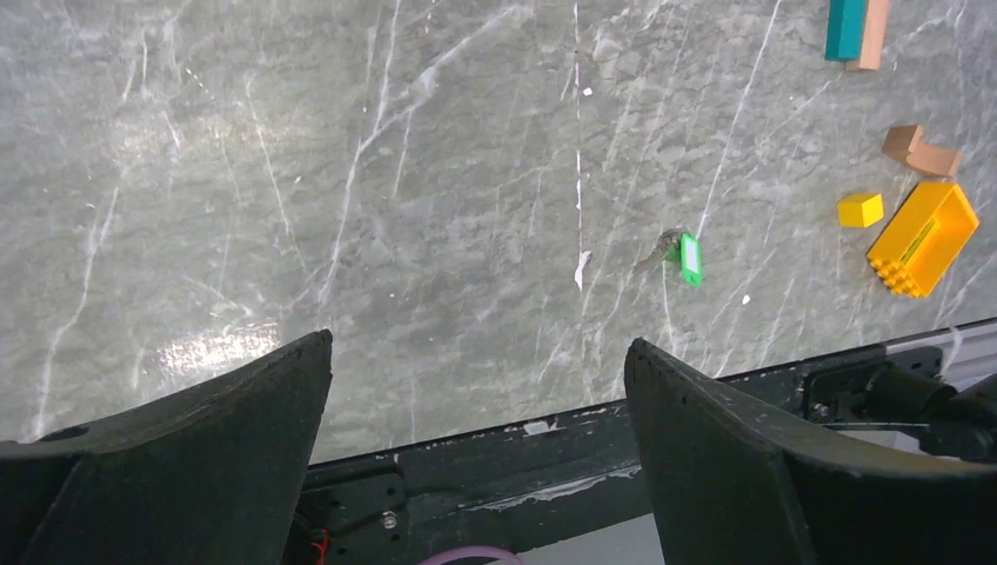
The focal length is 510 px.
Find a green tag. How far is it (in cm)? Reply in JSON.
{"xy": [687, 244], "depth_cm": 42.5}
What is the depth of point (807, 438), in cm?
7.7
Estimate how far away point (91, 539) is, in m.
0.063
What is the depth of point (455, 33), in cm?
34.2
